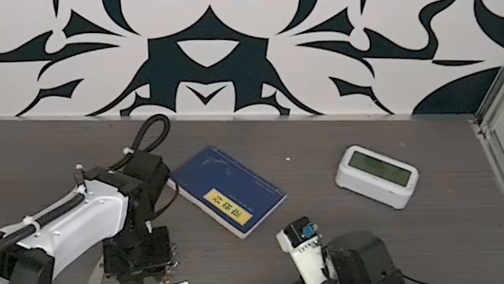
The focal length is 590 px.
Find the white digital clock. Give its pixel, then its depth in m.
(392, 182), 1.070 m
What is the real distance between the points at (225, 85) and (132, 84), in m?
0.19
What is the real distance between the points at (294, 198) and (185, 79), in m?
0.33
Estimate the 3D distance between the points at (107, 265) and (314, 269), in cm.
30.0
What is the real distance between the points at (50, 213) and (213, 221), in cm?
49.9
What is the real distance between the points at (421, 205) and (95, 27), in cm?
68.7
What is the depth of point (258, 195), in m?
1.10
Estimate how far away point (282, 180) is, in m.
1.12
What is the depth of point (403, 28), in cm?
112.1
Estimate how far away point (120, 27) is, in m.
1.11
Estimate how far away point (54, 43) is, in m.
1.14
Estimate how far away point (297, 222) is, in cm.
78.9
